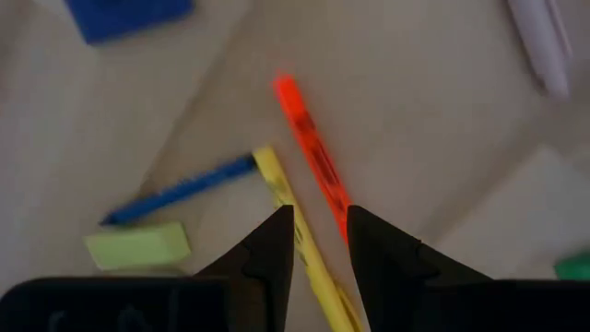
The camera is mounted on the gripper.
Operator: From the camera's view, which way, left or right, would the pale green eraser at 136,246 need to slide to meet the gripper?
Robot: right
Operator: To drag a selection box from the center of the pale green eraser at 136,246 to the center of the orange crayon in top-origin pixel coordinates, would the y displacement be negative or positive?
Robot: negative
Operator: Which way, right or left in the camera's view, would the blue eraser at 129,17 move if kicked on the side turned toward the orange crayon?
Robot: left
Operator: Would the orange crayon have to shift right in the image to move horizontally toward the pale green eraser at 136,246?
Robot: no
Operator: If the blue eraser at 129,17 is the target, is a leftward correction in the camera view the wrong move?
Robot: no
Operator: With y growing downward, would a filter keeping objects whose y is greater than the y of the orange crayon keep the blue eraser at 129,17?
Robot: no
